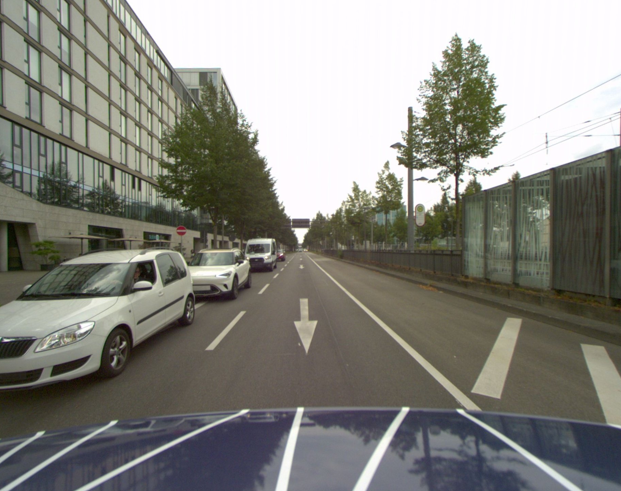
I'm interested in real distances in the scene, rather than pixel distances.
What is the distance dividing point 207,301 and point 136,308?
221 inches

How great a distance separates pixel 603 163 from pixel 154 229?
42.2 metres

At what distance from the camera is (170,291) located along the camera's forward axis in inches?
221

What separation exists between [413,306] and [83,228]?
28902 millimetres

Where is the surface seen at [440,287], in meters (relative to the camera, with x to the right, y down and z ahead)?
(4.61, 1.50, 11.13)

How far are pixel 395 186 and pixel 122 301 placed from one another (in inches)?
726

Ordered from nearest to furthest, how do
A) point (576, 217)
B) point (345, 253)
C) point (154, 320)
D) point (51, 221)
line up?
point (154, 320) < point (576, 217) < point (51, 221) < point (345, 253)

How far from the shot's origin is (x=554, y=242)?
663 centimetres

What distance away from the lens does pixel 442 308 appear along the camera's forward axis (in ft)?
27.0

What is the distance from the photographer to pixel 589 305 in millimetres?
6025

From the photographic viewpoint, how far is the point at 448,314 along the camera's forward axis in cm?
743

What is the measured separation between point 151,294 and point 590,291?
7.84 metres

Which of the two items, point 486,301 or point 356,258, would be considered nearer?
point 486,301

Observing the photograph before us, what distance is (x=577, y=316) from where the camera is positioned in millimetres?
5881

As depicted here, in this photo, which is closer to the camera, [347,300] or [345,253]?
[347,300]

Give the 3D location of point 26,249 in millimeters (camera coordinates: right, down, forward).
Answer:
(-21012, 313, 22348)

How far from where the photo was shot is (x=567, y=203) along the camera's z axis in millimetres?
6462

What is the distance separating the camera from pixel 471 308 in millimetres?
8153

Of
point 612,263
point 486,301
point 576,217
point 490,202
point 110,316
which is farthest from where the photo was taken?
point 490,202

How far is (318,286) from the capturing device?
13603mm

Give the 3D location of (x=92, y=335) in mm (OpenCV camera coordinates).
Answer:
(-2518, 1034, 3491)

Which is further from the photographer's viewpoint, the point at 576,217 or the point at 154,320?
the point at 576,217

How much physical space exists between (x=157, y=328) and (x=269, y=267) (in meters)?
16.3
